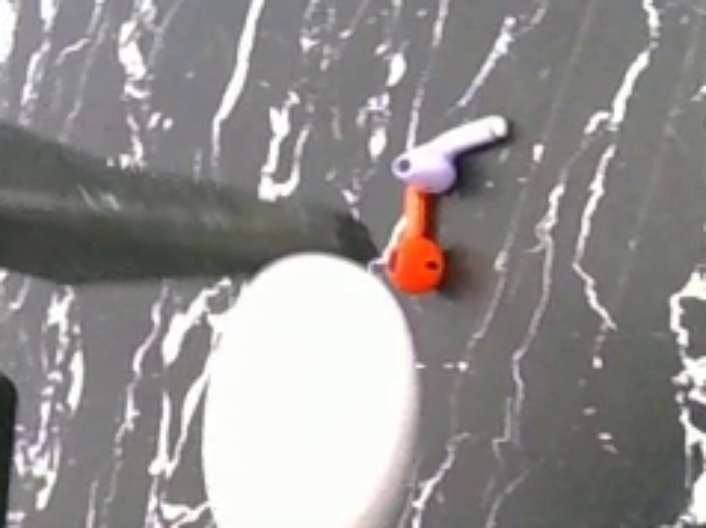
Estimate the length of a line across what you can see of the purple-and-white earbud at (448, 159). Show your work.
Actual span ≈ 3.1 cm
Edges: (405, 182), (508, 130)
Span in pixels = sqrt((508 - 405)^2 + (182 - 130)^2) = 115 px
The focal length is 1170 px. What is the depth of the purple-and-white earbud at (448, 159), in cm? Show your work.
Distance = focal length * actual span / span in pixels = 1170 * 3.1 / 115 = 31.5 cm
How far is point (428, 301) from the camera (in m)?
0.326
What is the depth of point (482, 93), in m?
0.314
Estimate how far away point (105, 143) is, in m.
0.496
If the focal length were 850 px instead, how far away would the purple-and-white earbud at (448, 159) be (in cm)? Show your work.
Distance = focal length * actual span / span in pixels = 850 * 3.1 / 115 = 22.9 cm
